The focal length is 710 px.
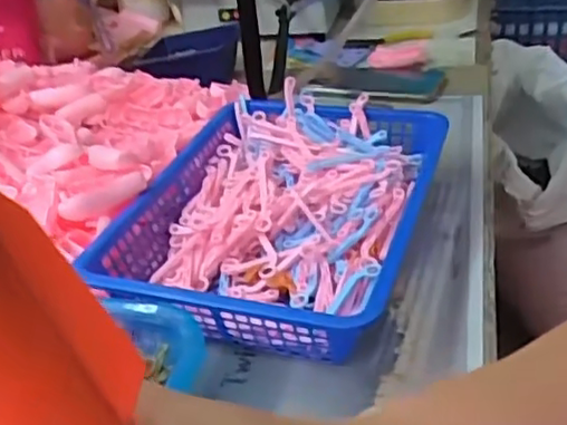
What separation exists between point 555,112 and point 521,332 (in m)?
0.42

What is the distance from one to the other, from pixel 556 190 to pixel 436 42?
1.092 ft

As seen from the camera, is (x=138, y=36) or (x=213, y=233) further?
(x=138, y=36)

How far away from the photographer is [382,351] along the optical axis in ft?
1.56

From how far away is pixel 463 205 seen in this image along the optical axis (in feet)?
2.00

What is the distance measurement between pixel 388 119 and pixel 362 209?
13.3cm

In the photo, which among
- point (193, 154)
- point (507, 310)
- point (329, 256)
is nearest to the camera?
point (329, 256)

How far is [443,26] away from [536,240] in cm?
47.1

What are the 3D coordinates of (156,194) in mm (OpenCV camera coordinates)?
(-100, -14, 560)

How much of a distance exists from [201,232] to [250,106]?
0.556 feet

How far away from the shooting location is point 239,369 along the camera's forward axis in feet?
1.55

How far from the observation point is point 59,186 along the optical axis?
21.59 inches

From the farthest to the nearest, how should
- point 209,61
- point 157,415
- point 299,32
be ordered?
point 299,32
point 209,61
point 157,415

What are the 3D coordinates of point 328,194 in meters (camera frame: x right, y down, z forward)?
(0.035, -0.014, 0.554)

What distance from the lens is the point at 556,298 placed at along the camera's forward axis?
4.393ft

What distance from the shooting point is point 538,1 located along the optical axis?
1.41 metres

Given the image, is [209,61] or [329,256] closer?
[329,256]

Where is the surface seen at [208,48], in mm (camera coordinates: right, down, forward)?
(-96, -208, 902)

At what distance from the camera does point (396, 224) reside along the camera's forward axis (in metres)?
0.53

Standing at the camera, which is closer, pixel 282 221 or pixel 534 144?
pixel 282 221

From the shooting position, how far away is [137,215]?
0.54m

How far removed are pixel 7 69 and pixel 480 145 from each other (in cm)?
50.2

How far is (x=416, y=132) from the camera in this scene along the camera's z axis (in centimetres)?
62.1
